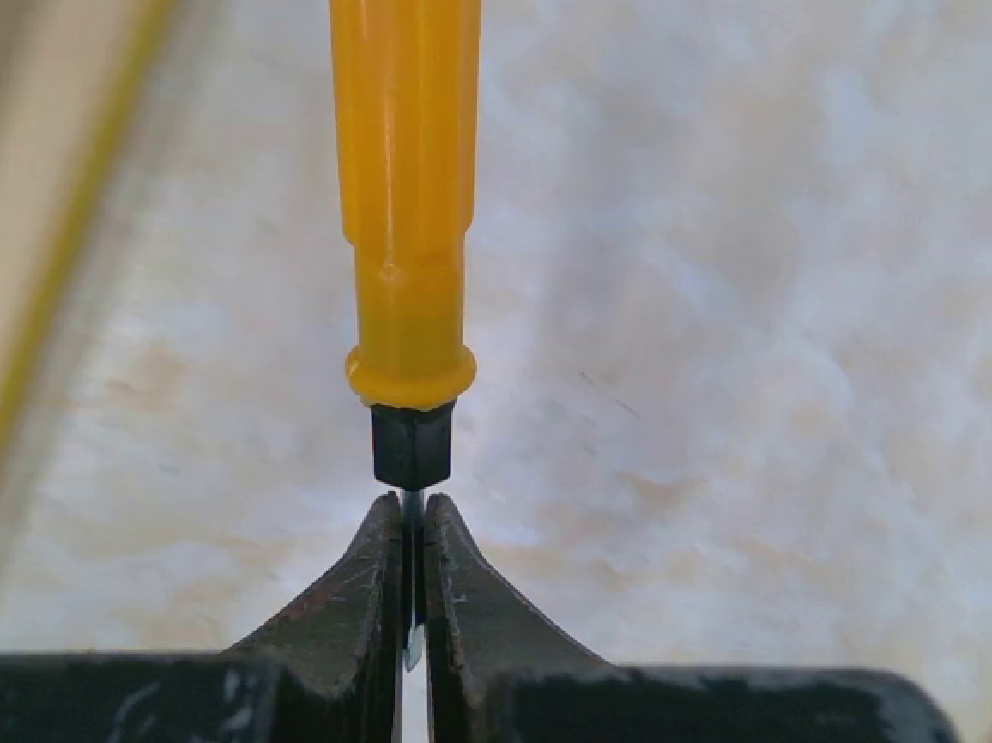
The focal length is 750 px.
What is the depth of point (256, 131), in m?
0.169
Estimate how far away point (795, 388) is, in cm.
20.8
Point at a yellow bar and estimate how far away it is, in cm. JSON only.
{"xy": [404, 30], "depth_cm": 8.0}
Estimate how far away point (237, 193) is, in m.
0.172
